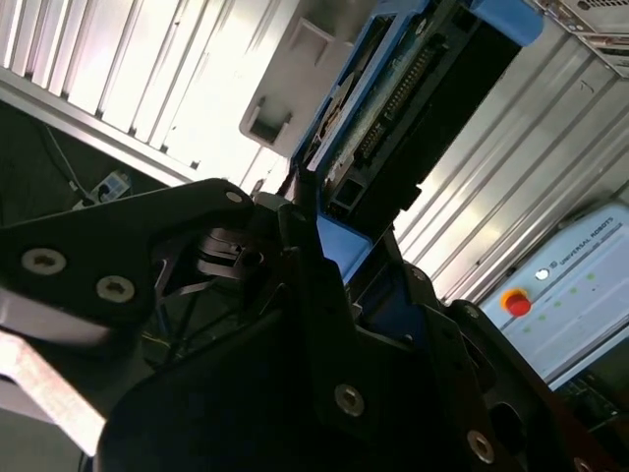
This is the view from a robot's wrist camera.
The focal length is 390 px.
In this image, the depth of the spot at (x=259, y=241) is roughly 11.0 cm.
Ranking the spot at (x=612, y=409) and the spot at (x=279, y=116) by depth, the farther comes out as the spot at (x=612, y=409).
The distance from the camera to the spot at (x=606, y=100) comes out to 44.3 cm.
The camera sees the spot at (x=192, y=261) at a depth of 10.4 cm.
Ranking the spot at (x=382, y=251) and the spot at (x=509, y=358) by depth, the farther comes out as the spot at (x=382, y=251).
